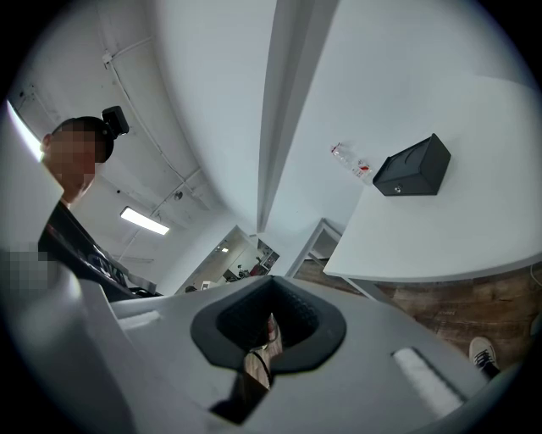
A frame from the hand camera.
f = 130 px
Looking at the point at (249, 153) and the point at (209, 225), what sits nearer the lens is the point at (249, 153).
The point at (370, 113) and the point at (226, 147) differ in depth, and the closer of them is the point at (370, 113).
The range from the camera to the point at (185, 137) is 179.4 cm.
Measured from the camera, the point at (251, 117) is 67.6 cm away.
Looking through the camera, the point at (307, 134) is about 70.0 cm away.
